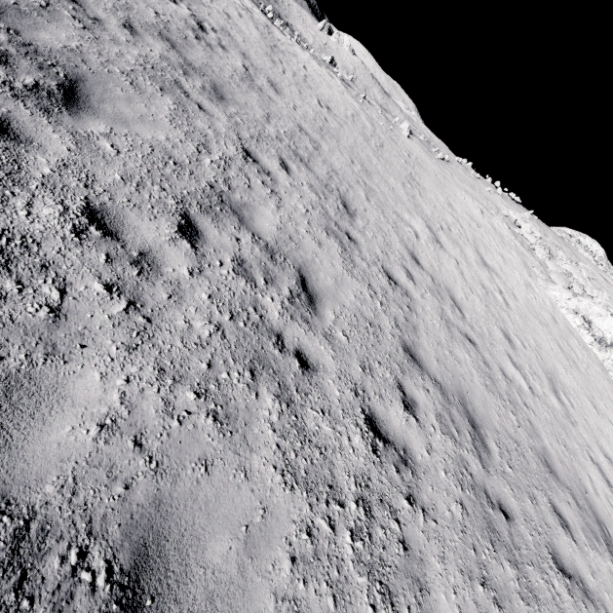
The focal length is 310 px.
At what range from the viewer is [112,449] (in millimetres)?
2262

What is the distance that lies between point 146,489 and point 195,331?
148 cm

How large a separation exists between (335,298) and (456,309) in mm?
5011

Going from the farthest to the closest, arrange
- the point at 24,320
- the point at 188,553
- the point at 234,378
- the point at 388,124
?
1. the point at 388,124
2. the point at 234,378
3. the point at 24,320
4. the point at 188,553

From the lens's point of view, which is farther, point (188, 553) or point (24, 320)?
point (24, 320)

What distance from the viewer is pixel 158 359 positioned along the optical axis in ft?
9.40

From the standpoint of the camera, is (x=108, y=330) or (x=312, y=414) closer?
(x=108, y=330)

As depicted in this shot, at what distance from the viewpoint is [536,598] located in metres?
4.22

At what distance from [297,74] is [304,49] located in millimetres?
8618

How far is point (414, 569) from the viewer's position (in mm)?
3291

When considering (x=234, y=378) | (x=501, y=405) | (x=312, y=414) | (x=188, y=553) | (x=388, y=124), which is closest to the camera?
(x=188, y=553)

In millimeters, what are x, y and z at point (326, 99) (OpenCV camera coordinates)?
(930, -9415, 14265)

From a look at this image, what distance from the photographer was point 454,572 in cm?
358

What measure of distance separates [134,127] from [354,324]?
14.9 feet

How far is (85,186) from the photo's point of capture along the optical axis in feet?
11.4

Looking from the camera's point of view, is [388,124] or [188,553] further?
[388,124]

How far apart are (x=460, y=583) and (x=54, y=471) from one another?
4.28 m

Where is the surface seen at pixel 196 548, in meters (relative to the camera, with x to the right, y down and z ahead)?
(-0.80, 1.75, 2.24)

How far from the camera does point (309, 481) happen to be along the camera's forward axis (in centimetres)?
313

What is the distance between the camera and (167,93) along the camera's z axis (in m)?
5.97

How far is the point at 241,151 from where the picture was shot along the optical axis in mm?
6459

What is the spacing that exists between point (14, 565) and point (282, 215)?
17.7 feet

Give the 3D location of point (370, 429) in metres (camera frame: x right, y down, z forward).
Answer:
(0.85, 1.62, 4.10)
